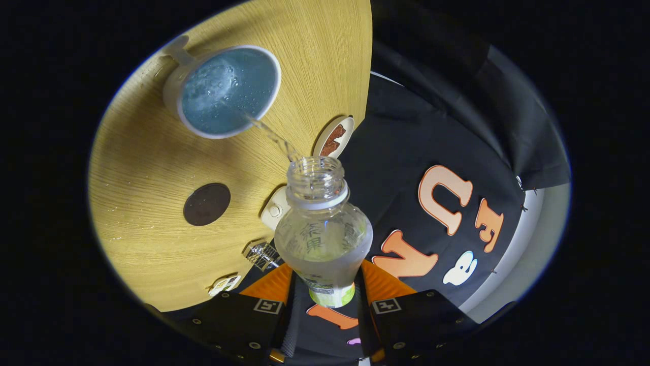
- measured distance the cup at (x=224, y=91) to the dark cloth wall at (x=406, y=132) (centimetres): 83.3
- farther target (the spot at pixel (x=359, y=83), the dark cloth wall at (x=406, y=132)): dark cloth wall at (x=406, y=132)
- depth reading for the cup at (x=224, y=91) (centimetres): 11.1
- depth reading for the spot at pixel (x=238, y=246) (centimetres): 46.0
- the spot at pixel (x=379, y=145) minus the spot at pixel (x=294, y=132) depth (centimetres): 38.3
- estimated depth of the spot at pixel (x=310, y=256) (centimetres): 8.2
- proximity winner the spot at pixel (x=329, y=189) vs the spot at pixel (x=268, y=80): spot at pixel (x=329, y=189)
